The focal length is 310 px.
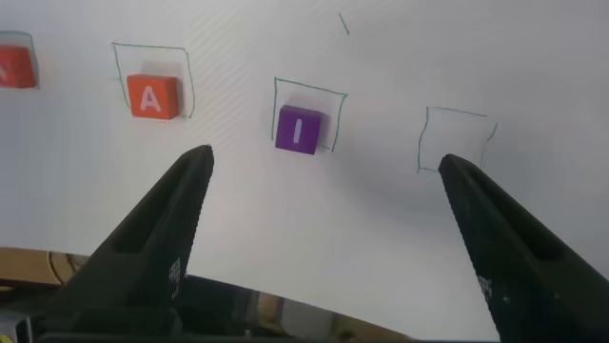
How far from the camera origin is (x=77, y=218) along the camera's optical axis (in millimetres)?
294

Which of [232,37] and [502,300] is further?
[232,37]

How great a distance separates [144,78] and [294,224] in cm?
16.2

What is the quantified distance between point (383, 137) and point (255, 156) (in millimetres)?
100

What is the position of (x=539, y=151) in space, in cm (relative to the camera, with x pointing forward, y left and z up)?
(22.2, -17.2, 1.7)

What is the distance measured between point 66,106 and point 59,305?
0.253m

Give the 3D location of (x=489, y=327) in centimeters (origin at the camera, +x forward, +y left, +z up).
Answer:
(29.1, -17.9, -14.5)

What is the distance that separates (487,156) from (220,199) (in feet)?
0.707

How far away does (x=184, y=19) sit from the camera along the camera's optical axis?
215 mm

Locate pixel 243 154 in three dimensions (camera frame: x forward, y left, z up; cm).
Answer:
(24.9, 4.8, 1.6)

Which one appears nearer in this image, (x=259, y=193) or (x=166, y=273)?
(x=166, y=273)

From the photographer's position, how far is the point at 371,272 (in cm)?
28.0

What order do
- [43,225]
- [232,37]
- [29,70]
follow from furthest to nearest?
[43,225] > [29,70] > [232,37]

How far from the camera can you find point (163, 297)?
78mm

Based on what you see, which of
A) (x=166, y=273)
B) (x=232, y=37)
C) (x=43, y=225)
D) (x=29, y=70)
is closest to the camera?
(x=166, y=273)

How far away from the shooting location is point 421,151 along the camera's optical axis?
0.233 meters

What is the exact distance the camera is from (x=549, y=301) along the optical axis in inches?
2.89

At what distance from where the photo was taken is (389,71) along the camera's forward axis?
213 millimetres

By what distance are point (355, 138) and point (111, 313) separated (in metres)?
0.199

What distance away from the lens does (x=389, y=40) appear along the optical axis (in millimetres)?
205

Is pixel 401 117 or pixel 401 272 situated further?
pixel 401 272

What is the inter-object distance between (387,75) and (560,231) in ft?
0.621

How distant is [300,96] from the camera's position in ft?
0.743
